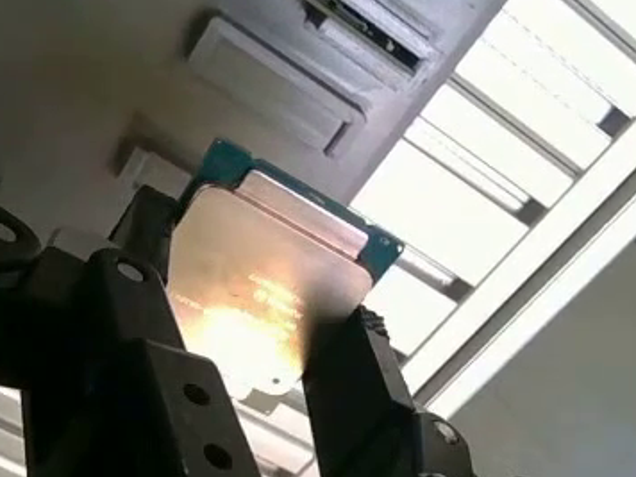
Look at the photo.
Prompt: From the camera, how far is pixel (342, 411)? No need to be exact.
Response: 5in

Prompt: Say the depth of pixel (429, 25). No need to be exact.
Response: 9in

Prompt: Pixel (424, 404) closer than pixel (579, 79)? Reply YES or NO.
Response: NO

Prompt: Do you think pixel (590, 36) or pixel (338, 356) is closer to the camera?
Response: pixel (338, 356)

Prompt: What's the range from the camera to pixel (542, 443)? No need to be exact.
Response: 58in

